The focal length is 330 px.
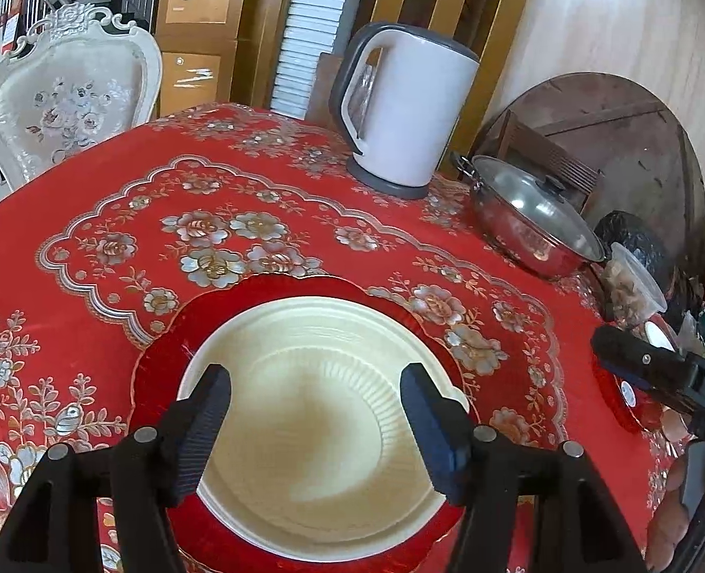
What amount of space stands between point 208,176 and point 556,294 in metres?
0.532

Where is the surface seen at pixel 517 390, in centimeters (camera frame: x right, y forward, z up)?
(16.3, 27.8, -10.1)

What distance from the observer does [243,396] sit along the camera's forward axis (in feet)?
0.528

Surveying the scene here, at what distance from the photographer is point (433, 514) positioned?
13.0 centimetres

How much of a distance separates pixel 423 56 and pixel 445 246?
0.254 m

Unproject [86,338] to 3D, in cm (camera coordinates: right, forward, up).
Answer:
(-20.0, 18.4, -4.1)

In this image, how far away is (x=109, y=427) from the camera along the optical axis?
0.152 metres

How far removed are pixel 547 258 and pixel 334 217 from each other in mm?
301

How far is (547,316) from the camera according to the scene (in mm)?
383

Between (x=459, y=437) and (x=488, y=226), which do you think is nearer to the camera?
(x=459, y=437)

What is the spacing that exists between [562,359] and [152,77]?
989 millimetres

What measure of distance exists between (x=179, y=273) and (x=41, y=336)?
13.9cm

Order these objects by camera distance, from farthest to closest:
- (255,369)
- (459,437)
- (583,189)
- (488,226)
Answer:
(583,189)
(488,226)
(255,369)
(459,437)

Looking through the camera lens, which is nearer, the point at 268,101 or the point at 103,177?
the point at 103,177

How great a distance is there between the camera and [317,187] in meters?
0.426

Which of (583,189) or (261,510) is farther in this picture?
(583,189)

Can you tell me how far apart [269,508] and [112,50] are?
90.2 centimetres

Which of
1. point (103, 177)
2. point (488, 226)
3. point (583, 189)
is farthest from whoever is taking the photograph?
point (583, 189)

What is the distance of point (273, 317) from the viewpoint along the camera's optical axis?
18.5 centimetres

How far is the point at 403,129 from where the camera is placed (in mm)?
413

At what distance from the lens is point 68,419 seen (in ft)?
0.458

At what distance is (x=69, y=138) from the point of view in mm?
499

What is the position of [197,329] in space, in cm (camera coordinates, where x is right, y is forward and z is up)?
(-9.1, 17.5, -2.6)
